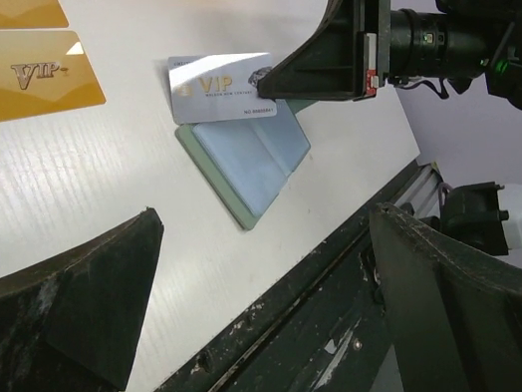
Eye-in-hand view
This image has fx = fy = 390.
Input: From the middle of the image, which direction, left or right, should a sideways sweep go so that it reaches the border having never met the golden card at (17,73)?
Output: Right.
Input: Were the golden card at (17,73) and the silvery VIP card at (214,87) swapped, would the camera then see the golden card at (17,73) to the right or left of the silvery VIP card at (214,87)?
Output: Right.
